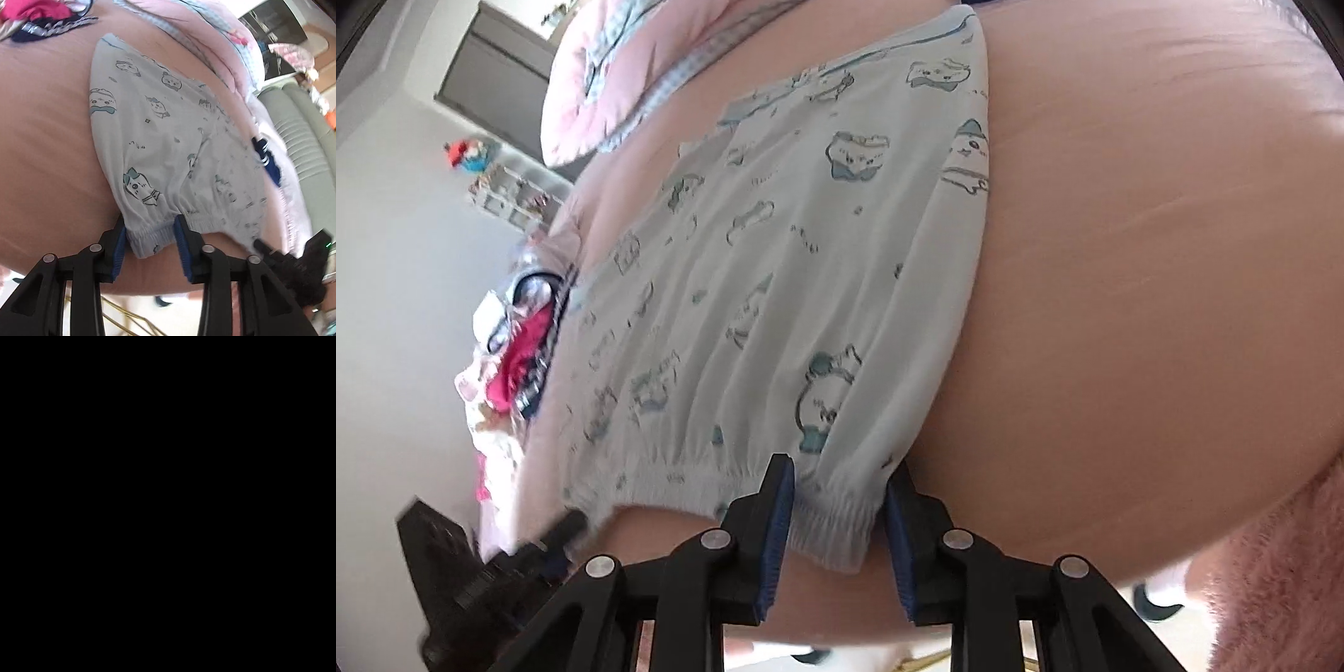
closer: the spot at pixel (170,163) or the plain salmon-pink sheet at (19,124) ... The plain salmon-pink sheet at (19,124)
more remote of the spot at pixel (140,54) and the spot at pixel (66,184) ... The spot at pixel (140,54)
measured depth of the spot at pixel (107,120) ... 144 mm
depth to the spot at pixel (57,58) ... 136 mm
camera depth of the spot at pixel (188,263) ... 72 mm
depth at the spot at pixel (50,88) ... 118 mm
estimated 3D distance, the spot at pixel (57,58) to the plain salmon-pink sheet at (19,124) ... 121 mm
